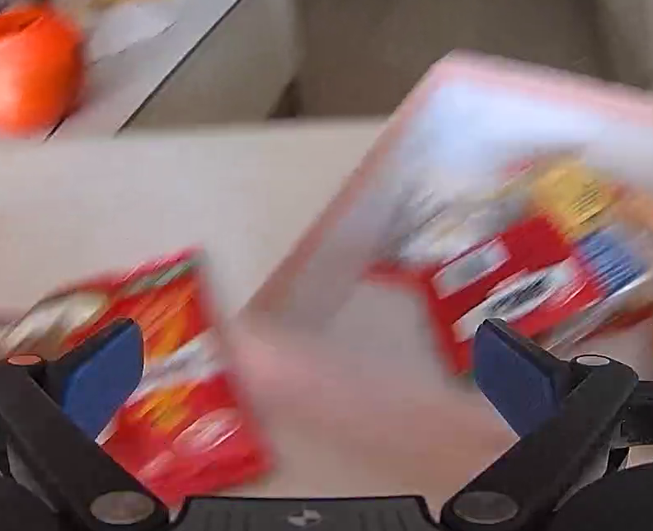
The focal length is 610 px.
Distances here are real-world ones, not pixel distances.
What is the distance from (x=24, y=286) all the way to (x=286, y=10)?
887mm

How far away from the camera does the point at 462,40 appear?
1.497m

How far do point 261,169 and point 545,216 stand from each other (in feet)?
0.578

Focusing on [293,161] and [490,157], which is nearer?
[490,157]

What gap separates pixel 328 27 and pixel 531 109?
143.1 centimetres

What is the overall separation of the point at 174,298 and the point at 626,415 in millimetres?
249

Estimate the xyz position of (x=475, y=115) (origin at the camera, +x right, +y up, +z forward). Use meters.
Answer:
(0.082, 0.081, 0.323)

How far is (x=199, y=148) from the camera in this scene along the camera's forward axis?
15.66 inches

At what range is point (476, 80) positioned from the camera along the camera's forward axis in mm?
310

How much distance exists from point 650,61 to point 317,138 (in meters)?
0.678

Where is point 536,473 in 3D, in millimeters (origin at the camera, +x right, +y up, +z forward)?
(25, -25, 67)

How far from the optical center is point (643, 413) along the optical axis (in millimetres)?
79

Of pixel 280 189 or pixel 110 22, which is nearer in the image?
pixel 280 189

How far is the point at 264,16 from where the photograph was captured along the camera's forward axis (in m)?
0.980

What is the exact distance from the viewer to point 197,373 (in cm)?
26.7

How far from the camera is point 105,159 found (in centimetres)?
39.9

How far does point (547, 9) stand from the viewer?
62.05 inches

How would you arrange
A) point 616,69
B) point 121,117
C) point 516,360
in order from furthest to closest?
point 616,69, point 121,117, point 516,360

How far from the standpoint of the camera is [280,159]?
0.380 m

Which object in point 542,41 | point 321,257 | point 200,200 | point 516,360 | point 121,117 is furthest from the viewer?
point 542,41

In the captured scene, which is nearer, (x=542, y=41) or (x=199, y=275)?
(x=199, y=275)

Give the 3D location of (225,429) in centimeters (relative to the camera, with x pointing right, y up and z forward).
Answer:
(-4.1, -6.9, 24.8)

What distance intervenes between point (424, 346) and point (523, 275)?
5.6cm
